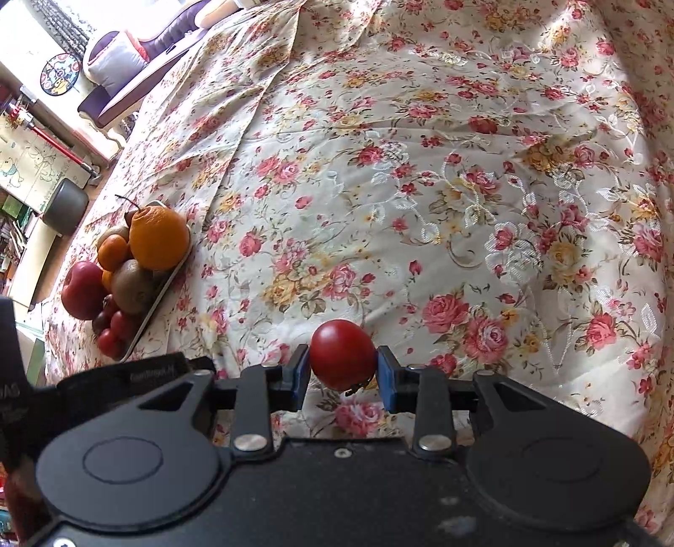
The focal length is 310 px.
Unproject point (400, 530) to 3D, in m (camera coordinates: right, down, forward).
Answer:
(0.008, 0.038, 0.036)

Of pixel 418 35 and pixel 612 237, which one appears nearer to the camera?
pixel 612 237

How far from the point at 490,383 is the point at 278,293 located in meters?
0.177

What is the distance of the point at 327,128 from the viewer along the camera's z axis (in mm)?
283

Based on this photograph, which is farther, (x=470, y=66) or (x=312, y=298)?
(x=470, y=66)

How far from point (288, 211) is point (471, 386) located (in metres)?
0.208

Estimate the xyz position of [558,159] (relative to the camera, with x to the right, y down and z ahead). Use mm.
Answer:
(174, -96, 200)

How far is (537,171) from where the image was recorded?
0.201 m

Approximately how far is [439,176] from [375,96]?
0.138 m

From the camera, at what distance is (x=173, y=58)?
1073 mm

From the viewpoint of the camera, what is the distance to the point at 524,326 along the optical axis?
0.167 metres

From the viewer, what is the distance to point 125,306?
273 millimetres

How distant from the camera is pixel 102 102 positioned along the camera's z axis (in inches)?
57.26

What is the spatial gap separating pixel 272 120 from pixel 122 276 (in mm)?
248

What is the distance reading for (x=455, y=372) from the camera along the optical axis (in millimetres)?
170

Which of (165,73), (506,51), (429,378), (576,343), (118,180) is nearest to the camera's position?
(429,378)

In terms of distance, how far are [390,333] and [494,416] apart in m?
0.129

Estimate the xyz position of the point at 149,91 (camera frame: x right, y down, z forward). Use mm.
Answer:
(-1094, -1039, 1268)

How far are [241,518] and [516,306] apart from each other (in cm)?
18.3

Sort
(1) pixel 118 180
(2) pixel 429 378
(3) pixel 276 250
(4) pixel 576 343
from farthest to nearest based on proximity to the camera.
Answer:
(1) pixel 118 180 > (3) pixel 276 250 > (4) pixel 576 343 > (2) pixel 429 378

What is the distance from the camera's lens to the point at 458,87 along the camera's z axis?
26.5 centimetres

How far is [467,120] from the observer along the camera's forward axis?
23.4 centimetres
